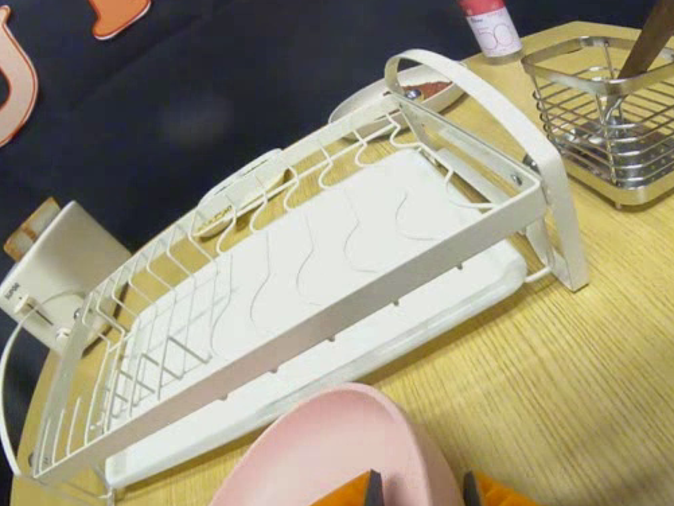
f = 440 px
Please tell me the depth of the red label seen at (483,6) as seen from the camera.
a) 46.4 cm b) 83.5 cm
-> a) 46.4 cm
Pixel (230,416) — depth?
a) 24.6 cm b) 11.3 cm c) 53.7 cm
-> a) 24.6 cm
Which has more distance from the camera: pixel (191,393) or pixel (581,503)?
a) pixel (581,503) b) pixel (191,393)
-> b) pixel (191,393)
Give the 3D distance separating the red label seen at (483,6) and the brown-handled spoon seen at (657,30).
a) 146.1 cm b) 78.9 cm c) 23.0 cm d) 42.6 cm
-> d) 42.6 cm
